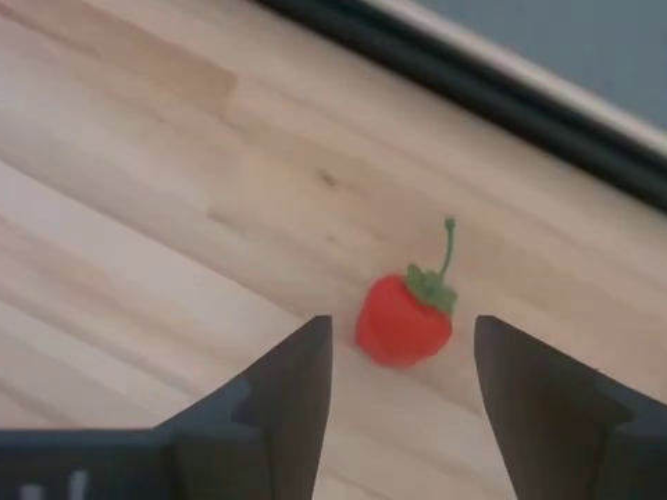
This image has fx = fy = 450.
### So which is further, point <293, 393> or point <175, 393>?
Point <175, 393>, I'd say.

### Say how far point <175, 393> is from point <243, 321>.
Looks like 1.8 inches.

### Tell me the distance from the viewpoint to point <637, 145>.
Looks like 8.2 inches.

### How far is point <238, 227> from where the picture was taken?
Its depth is about 8.9 inches.

### Depth of point <525, 272> from the viewer?
Close to 8.6 inches.

### How much distance separates the camera from point <567, 256>?
Depth: 8.6 inches.

### How far away does point <243, 321> sit from the point where this was shot?
8.6 inches, roughly.

